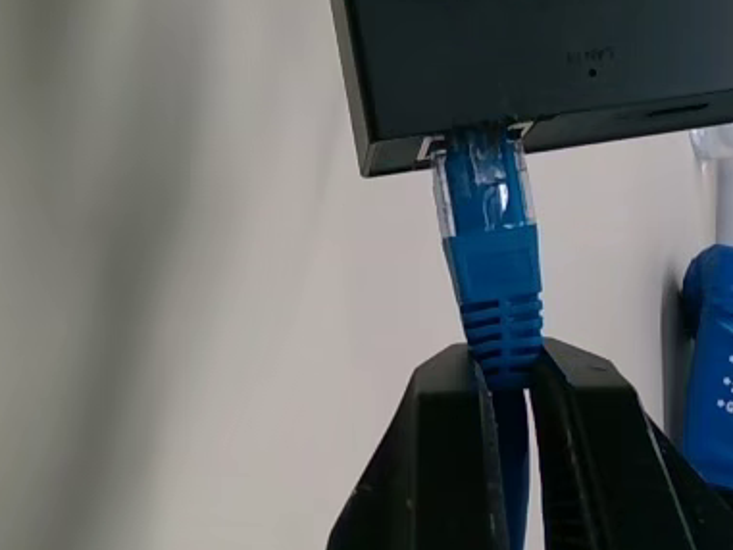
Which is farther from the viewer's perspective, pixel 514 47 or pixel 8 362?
pixel 8 362

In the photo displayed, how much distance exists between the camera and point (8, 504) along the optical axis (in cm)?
12.2

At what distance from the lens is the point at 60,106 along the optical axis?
139 mm

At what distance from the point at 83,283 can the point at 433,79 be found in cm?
8.0

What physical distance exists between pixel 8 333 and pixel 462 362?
0.253ft

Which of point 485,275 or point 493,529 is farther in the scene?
point 485,275

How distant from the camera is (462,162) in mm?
91

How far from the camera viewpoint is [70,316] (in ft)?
0.442

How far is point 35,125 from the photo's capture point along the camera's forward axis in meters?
0.134

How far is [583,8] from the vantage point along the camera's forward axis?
9.0 cm

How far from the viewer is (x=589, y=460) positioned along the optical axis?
6.7 cm

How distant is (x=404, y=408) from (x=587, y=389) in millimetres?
19

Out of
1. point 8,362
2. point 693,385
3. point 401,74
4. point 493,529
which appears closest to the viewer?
point 493,529

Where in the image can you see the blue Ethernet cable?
[493, 270]

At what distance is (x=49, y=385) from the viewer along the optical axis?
13.0 centimetres

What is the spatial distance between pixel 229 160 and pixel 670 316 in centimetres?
44.2

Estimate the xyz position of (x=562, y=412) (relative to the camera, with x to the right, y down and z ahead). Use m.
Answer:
(0.020, 0.014, 0.074)

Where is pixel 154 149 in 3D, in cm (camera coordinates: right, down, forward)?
(-4.1, -2.5, 15.5)
